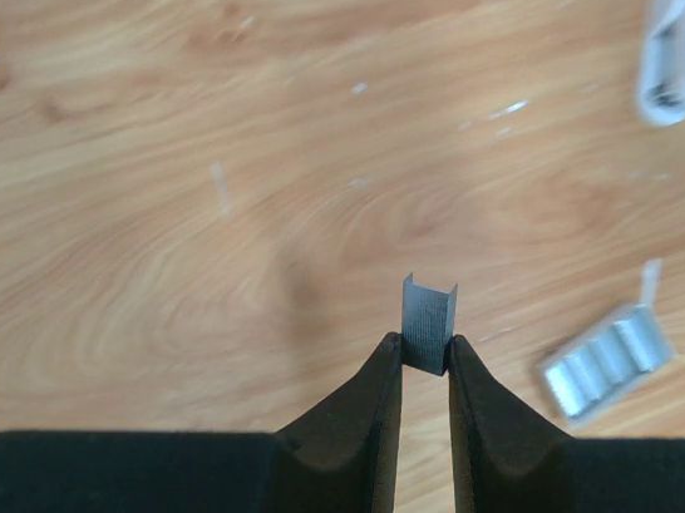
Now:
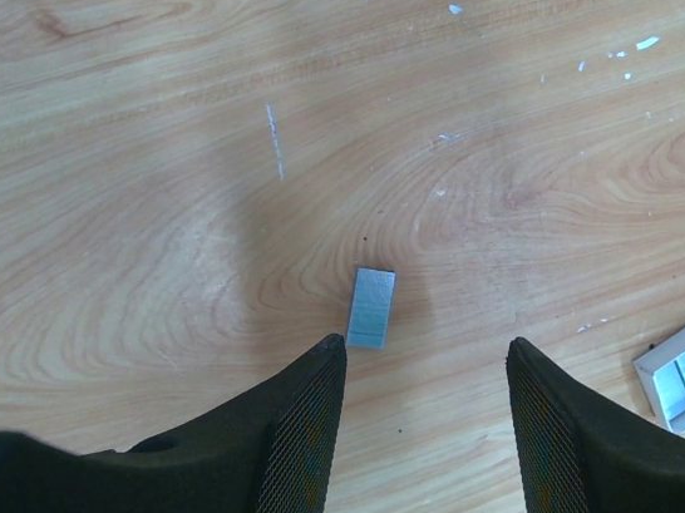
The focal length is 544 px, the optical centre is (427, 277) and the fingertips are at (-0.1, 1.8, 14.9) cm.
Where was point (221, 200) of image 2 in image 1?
[177, 236]
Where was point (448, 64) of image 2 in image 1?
[356, 128]
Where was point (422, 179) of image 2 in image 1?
[339, 216]
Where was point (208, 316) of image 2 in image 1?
[163, 331]
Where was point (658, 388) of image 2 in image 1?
[557, 389]
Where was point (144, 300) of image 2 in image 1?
[113, 318]
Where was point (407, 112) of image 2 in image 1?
[324, 164]
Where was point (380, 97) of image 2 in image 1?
[303, 154]
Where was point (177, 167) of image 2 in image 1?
[142, 211]
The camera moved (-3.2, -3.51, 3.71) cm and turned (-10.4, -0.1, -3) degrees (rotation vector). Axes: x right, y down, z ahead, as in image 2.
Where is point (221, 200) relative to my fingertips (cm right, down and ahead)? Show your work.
Match in image 1: (177, 236)
Lens distortion: small
Without the rotation = (177, 236) rotated by (10.4, 0.1, 3) degrees = (175, 121)
Disparity in y = 121 - 200 = -79 px
Pixels from centre = 121 - 277 = -156 px
Depth = (focal length × move down - pixels from centre × move ahead) / disparity = (544 × (-3.51) - (-156) × 3.71) / (-79) = (-1909.44 - (-578.76)) / (-79) = -1330.68 / (-79) = 16.8 cm
Right of the camera = (x - centre x) × depth / focal length = (221 - 427) × 16.8 / 544 = -6.4 cm
Down from the camera = (y - centre y) × depth / focal length = (200 - 277) × 16.8 / 544 = -2.4 cm
Offset = (right, down, depth) - fingertips = (-6.4, -2.4, 16.8) - (-0.1, 1.8, 14.9) = (-6.3, -4.2, 1.9) cm
Between the fingers? no
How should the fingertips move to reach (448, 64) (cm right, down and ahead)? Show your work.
Match in image 1: (356, 128)
Lens distortion: small
Without the rotation = (356, 128) rotated by (10.4, 0.1, 3) degrees = (363, 11)
Disparity in x = 363 - 448 = -85 px
Pixels from centre = 363 - 427 = -64 px
Depth = (focal length × move right - pixels from centre × move ahead) / disparity = (544 × (-3.2) - (-64) × 3.71) / (-85) = (-1740.8 - (-237.44)) / (-85) = -1503.36 / (-85) = 17.7 cm
Right of the camera = (x - centre x) × depth / focal length = (448 - 427) × 17.7 / 544 = 0.7 cm
Down from the camera = (y - centre y) × depth / focal length = (64 - 277) × 17.7 / 544 = -6.9 cm
Offset = (right, down, depth) - fingertips = (0.7, -6.9, 17.7) - (-0.1, 1.8, 14.9) = (0.8, -8.7, 2.8) cm
Between the fingers? no
